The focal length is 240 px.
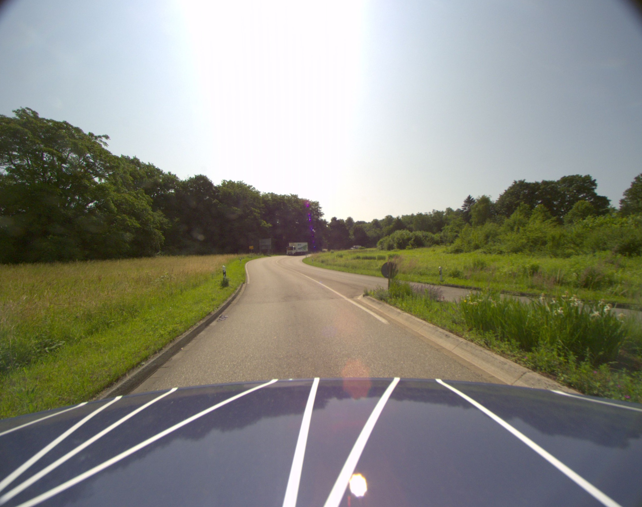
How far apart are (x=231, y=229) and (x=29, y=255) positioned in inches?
1536

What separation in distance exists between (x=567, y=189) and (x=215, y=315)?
9680 cm

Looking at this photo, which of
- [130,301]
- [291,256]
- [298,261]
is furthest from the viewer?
[291,256]

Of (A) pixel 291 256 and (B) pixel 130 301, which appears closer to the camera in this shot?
(B) pixel 130 301

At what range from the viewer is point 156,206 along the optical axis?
2146 inches

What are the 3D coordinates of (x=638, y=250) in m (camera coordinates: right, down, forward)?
(18.82, -0.14, 14.41)

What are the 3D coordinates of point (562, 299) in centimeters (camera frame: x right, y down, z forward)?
(891, 170, 889)

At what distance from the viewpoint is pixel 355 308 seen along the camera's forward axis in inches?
297

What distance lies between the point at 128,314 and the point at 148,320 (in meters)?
0.59

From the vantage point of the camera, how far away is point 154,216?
4426 centimetres

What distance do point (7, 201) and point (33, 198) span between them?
2.03 metres

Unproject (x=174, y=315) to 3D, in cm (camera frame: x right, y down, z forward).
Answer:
(-393, 167, 622)

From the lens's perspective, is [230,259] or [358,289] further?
[230,259]

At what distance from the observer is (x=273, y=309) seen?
7.58m

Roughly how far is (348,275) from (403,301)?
1329 centimetres

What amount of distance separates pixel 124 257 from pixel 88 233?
21.3ft

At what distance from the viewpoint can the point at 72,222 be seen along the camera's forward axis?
114 feet

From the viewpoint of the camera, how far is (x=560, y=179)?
70.6 m

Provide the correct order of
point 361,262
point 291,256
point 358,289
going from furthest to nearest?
point 291,256, point 361,262, point 358,289

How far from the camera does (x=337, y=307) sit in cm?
773

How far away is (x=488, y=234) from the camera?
3015 cm

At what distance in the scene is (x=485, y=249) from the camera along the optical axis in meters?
25.8

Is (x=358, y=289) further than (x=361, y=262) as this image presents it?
No
